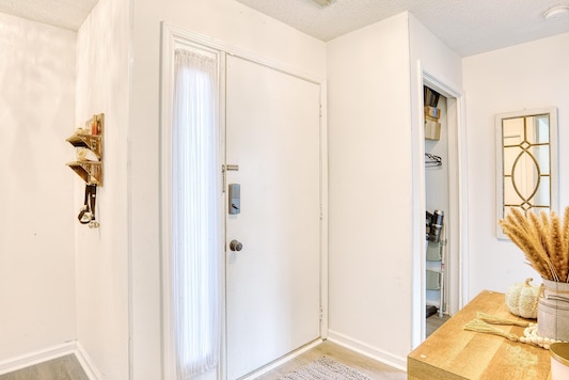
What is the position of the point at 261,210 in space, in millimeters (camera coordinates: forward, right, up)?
(2322, -170, -147)

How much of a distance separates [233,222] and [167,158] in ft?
2.04

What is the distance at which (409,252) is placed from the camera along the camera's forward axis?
7.66ft

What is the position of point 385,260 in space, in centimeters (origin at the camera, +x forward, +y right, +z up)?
(246, 75, -53)

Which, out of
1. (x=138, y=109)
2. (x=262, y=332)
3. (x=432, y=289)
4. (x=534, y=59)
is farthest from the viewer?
(x=432, y=289)

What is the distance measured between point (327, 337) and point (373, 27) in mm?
2544

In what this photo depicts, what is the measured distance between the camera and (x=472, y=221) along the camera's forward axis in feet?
10.6

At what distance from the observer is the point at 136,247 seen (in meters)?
1.70

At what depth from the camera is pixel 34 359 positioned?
7.82ft

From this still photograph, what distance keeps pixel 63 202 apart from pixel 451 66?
3515mm

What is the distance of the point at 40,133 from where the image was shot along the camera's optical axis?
2418mm

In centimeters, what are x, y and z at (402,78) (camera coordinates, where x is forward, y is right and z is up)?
(235, 85, 80)

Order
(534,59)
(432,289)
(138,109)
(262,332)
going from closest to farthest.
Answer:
(138,109)
(262,332)
(534,59)
(432,289)

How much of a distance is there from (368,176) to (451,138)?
127 centimetres

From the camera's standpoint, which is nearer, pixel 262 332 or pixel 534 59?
pixel 262 332

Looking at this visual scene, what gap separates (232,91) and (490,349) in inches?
73.1

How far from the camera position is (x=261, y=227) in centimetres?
232

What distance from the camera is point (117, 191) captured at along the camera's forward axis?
1808 millimetres

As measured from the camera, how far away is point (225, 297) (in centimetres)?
211

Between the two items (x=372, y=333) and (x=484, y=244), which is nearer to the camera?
(x=372, y=333)

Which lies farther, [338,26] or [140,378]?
[338,26]

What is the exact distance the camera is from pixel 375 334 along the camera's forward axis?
2.52 metres

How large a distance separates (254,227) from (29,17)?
88.6 inches
